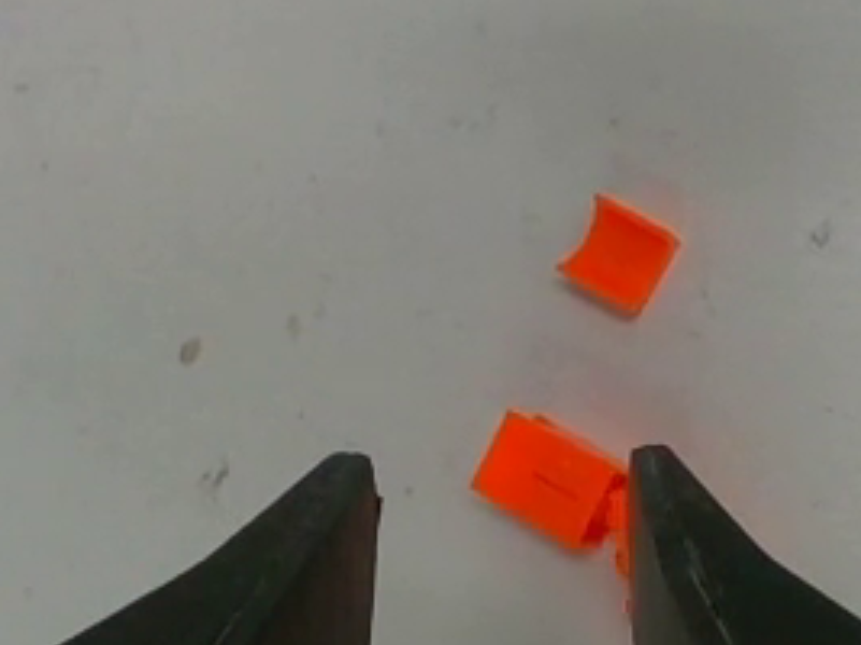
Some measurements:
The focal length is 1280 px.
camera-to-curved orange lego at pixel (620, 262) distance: 232mm
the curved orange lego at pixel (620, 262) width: 15mm
